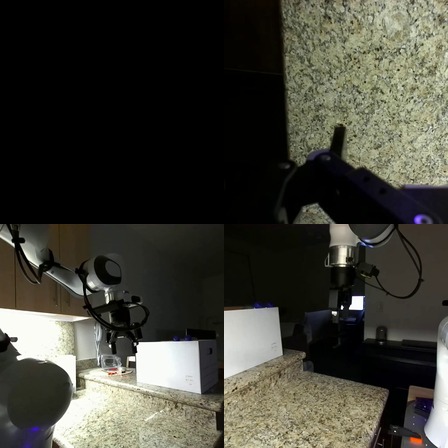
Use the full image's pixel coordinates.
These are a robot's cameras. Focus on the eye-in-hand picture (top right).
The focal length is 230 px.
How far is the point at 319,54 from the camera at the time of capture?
1.597ft

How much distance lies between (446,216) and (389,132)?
0.466 metres

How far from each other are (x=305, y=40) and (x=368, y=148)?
0.284 meters

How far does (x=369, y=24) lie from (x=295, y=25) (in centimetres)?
14.7

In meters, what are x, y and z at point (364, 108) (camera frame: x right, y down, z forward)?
(0.066, -0.009, 0.518)

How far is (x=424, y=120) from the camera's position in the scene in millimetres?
507

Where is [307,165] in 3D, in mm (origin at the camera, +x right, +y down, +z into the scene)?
(-15, 27, 121)

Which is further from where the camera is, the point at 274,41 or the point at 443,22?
the point at 274,41

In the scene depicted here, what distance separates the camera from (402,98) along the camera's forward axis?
19.48 inches

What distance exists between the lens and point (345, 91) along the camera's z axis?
510 mm

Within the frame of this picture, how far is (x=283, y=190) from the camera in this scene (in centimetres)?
9.6

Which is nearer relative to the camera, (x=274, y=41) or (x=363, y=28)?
(x=363, y=28)

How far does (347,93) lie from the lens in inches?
20.11

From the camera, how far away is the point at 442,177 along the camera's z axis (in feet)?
1.849

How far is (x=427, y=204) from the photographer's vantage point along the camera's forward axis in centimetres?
8.4

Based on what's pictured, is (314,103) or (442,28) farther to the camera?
(314,103)

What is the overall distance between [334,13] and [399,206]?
1.432 feet
